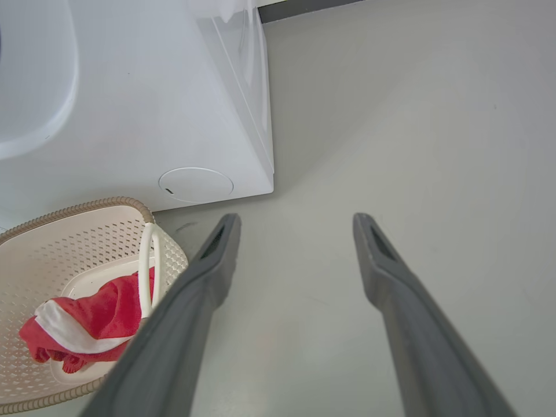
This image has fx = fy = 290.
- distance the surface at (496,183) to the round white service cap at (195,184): 49.1 centimeters
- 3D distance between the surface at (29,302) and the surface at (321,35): 82.4 centimeters
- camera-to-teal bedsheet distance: not visible
